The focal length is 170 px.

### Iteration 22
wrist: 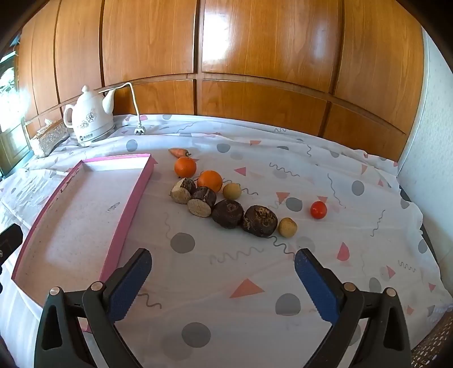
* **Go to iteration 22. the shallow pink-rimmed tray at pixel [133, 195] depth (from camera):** 225 mm.
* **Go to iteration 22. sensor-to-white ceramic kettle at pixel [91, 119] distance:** 375 mm.

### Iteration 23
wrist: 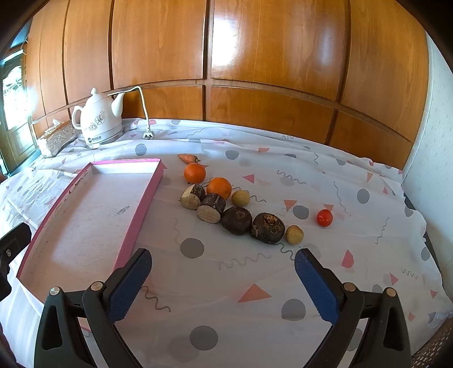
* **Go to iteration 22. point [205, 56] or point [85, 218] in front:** Point [85, 218].

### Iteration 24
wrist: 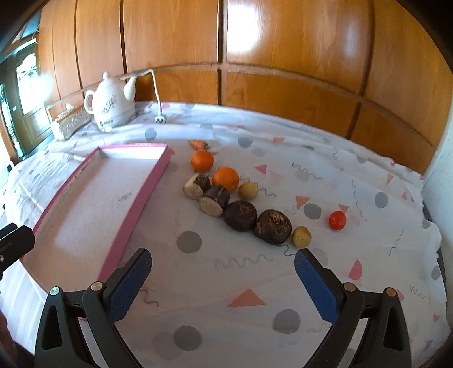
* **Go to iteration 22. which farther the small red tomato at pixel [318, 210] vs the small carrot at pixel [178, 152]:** The small carrot.
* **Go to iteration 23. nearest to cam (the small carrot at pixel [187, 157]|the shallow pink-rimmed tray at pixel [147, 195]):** The shallow pink-rimmed tray.

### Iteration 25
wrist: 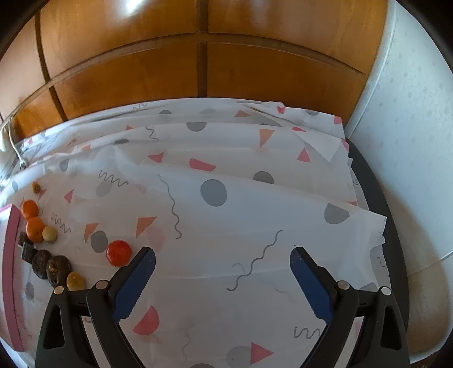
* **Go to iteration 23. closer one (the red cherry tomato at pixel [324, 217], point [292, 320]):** Point [292, 320].
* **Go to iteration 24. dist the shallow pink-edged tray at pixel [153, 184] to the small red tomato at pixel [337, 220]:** 282 mm.
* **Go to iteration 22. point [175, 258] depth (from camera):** 191 mm.
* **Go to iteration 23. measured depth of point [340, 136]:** 424 mm.
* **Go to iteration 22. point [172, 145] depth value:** 380 mm.
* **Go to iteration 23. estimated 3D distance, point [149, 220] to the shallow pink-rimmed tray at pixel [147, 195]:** 37 mm.
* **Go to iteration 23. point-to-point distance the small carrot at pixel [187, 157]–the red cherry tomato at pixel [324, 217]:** 289 mm.
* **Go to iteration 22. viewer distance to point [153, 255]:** 190 mm.
